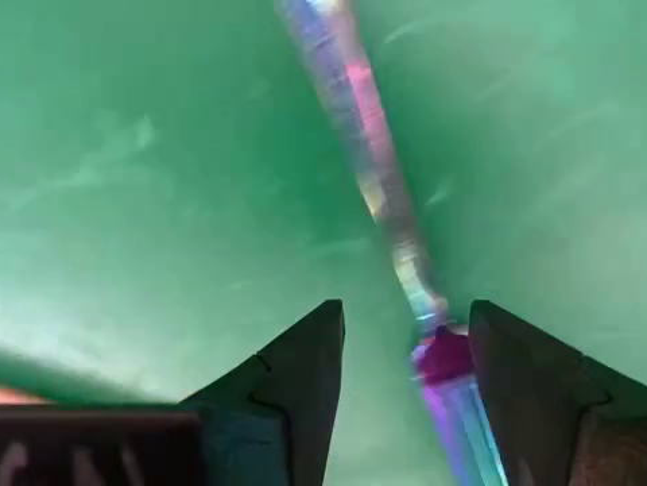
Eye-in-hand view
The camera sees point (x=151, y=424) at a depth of 1.4 inches.
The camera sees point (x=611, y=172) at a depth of 4.4 inches.
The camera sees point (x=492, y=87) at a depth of 4.1 inches.
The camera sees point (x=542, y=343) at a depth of 3.0 inches.
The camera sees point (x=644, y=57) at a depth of 3.9 inches.
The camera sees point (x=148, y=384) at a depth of 5.8 inches.
